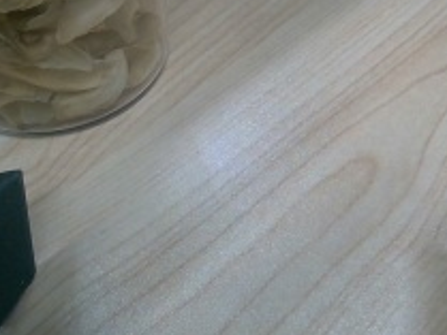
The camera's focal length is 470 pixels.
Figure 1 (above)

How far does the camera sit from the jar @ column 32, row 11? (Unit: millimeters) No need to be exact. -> About 111 mm
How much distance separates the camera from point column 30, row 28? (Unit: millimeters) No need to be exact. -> About 114 mm
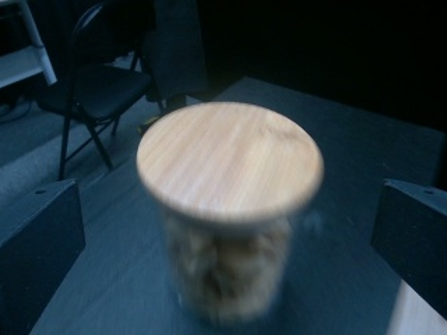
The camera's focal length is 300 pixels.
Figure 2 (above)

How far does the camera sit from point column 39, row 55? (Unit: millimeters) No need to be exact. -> About 1547 mm
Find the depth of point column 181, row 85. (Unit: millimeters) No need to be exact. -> About 1309 mm
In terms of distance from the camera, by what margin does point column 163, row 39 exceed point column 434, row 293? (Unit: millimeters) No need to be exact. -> About 1087 mm
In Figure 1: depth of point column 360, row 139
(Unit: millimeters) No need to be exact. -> About 137 mm
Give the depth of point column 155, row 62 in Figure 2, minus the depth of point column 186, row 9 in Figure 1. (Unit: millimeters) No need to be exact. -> 1029 mm
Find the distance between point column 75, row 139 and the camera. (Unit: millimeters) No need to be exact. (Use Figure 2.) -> About 1551 mm
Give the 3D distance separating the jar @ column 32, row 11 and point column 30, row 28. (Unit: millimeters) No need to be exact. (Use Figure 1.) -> About 5 mm
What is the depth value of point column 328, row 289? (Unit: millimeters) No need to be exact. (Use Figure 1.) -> About 111 mm
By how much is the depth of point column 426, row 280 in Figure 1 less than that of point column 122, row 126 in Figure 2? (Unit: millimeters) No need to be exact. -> 1535 mm
